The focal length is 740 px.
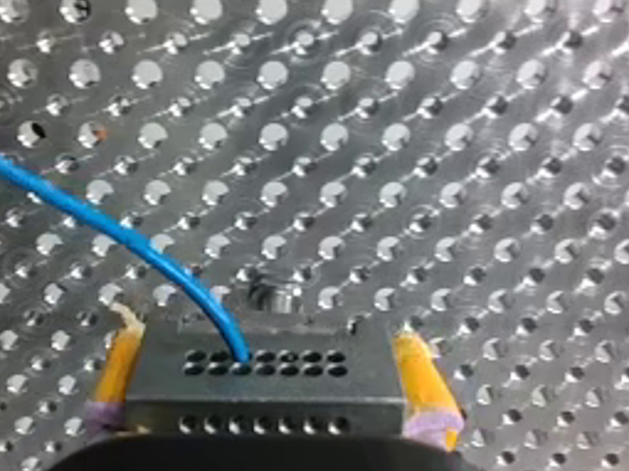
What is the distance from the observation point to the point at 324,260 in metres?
0.260

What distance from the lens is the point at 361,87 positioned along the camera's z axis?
236mm

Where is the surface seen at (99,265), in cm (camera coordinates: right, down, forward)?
(-7.6, 1.1, 25.9)

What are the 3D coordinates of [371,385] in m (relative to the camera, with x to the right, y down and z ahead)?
(0.009, 0.024, 0.121)

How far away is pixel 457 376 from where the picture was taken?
0.281 metres

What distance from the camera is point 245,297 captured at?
266mm

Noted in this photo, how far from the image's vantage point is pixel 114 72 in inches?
9.14

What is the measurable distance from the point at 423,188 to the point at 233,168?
2.50 inches

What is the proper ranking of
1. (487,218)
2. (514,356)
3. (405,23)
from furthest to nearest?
1. (514,356)
2. (487,218)
3. (405,23)

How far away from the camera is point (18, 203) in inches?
9.80

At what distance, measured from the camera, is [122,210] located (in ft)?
0.824

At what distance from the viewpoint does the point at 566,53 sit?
0.234m

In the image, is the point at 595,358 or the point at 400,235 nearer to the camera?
the point at 400,235

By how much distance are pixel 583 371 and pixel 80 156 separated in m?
0.196

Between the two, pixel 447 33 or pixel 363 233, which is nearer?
pixel 447 33

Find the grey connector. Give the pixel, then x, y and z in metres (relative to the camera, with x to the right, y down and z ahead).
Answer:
[262, 376], at (-0.009, 0.023, 0.122)
